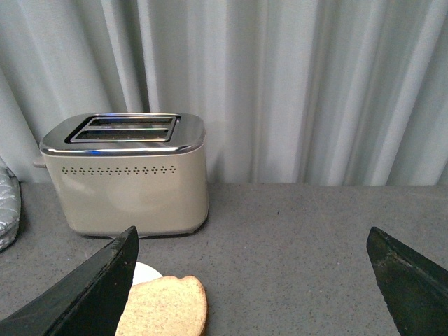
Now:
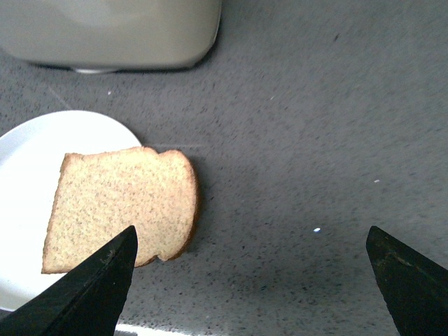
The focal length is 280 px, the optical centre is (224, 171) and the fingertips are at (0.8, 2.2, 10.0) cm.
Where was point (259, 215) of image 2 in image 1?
[248, 321]
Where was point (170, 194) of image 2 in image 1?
[189, 303]
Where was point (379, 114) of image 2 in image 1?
[313, 251]
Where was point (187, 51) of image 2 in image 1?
[191, 222]
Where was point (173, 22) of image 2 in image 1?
[186, 206]
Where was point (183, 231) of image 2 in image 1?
[199, 324]
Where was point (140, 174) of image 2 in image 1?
[167, 293]
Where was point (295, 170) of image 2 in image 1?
[267, 289]
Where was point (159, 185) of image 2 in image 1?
[180, 299]
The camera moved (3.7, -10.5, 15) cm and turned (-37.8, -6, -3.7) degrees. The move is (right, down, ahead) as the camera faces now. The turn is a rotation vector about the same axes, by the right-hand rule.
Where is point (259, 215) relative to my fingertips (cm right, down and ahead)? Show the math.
Match in image 1: (248, 321)
Lens distortion: small
Without the rotation = (248, 321) rotated by (37.8, 6, 3.7) degrees = (272, 126)
Shift in y = 126 - 215 = -89 px
Pixels from centre = 126 - 171 = -45 px
Depth = (focal length * move down - pixels from centre * move ahead) / shift = (280 * (-10.5) - (-45) * 15) / (-89) = (-2940 - (-675)) / (-89) = -2265 / (-89) = 25.4 cm
Right of the camera = (x - centre x) * depth / focal length = (259 - 224) * 25.4 / 280 = 3.2 cm
Down from the camera = (y - centre y) * depth / focal length = (215 - 171) * 25.4 / 280 = 4.0 cm
From the fingertips = (right, down, depth) - fingertips = (3.2, 4.0, 25.4) - (0.8, 2.2, 10.0) = (2.4, 1.8, 15.4) cm
Would closing now pinch that exact spot? no
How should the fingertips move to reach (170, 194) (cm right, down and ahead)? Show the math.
Match in image 1: (189, 303)
Lens distortion: small
Without the rotation = (189, 303) rotated by (37.8, 6, 3.7) degrees = (219, 107)
Shift in y = 107 - 194 = -87 px
Pixels from centre = 107 - 171 = -64 px
Depth = (focal length * move down - pixels from centre * move ahead) / shift = (280 * (-10.5) - (-64) * 15) / (-87) = (-2940 - (-960)) / (-87) = -1980 / (-87) = 22.8 cm
Right of the camera = (x - centre x) * depth / focal length = (170 - 224) * 22.8 / 280 = -4.4 cm
Down from the camera = (y - centre y) * depth / focal length = (194 - 171) * 22.8 / 280 = 1.9 cm
From the fingertips = (right, down, depth) - fingertips = (-4.4, 1.9, 22.8) - (0.8, 2.2, 10.0) = (-5.2, -0.3, 12.8) cm
Would closing now pinch that exact spot? no
